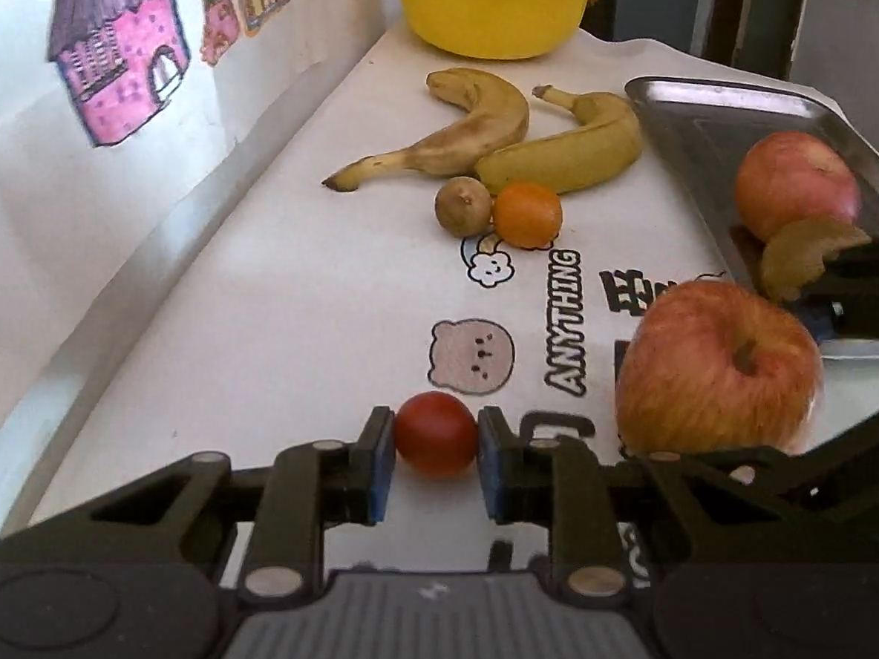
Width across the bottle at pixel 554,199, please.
not in the image
Where in the image do you see the steel tray, and how far from the camera (in inches)?
713,130, 14.4 in
Find the tablecloth and give the pixel.
298,309
Find a small brown fruit and give the pixel.
465,206
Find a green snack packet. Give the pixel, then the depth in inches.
no green snack packet in this image
Give a pixel on the small red tomato, and its distance along the optical axis in inches.
435,433, 5.6 in
